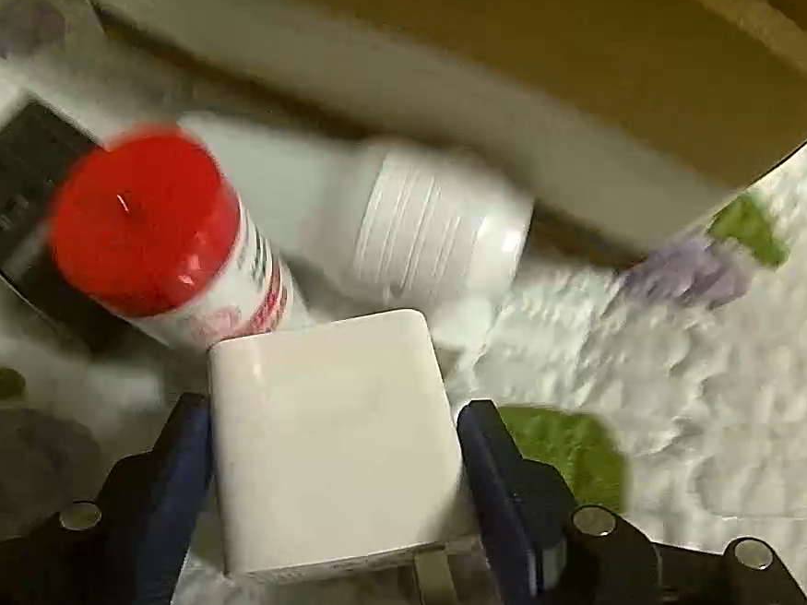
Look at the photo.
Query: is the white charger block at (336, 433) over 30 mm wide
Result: Yep.
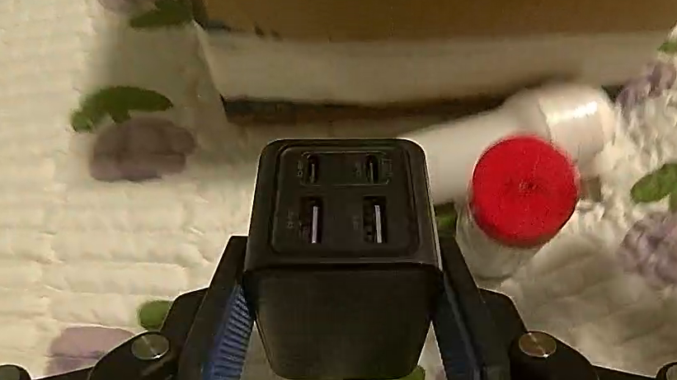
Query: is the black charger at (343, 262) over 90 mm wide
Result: Nope.
